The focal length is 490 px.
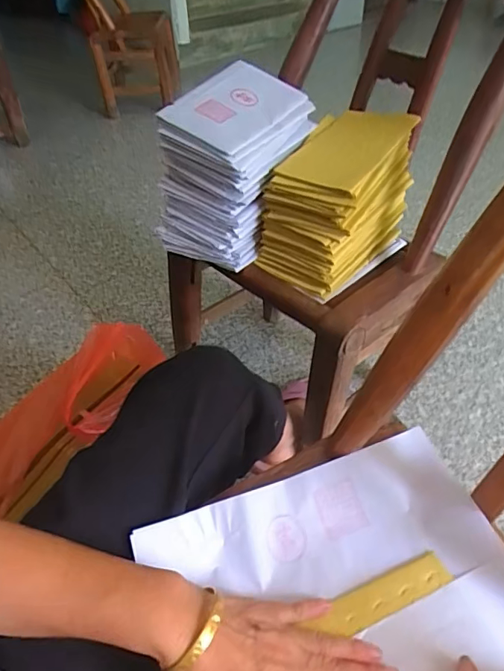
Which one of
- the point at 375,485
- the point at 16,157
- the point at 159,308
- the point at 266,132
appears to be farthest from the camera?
the point at 16,157

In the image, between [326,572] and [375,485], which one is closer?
[326,572]

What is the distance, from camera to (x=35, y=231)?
1.366 meters

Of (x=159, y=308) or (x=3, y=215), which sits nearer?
(x=159, y=308)

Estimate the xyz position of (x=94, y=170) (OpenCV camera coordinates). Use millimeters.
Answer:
(-530, -556, 1639)

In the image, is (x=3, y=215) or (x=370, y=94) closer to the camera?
(x=370, y=94)

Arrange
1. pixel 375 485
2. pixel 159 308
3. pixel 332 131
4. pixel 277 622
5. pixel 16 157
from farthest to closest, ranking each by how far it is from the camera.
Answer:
pixel 16 157, pixel 159 308, pixel 332 131, pixel 375 485, pixel 277 622

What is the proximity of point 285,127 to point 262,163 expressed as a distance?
0.227ft

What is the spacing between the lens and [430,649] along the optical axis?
0.372 metres

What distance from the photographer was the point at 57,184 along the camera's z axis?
1.541 m

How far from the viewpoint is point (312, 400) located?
0.710 m

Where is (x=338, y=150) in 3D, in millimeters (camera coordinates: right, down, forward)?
(125, -266, 703)

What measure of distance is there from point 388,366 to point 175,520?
221 millimetres

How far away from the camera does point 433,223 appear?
68.0 centimetres

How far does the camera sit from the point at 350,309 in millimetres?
636

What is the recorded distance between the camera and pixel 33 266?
120.6 cm

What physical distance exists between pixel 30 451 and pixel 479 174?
0.693 metres

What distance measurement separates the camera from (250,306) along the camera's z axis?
1.125m

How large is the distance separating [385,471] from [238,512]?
146 mm

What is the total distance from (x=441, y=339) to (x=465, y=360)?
68.2 centimetres

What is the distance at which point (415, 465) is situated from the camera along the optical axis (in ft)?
1.539

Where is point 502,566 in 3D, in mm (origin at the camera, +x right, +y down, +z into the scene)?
(209, 193, 410)

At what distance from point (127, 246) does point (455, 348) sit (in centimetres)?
86.7
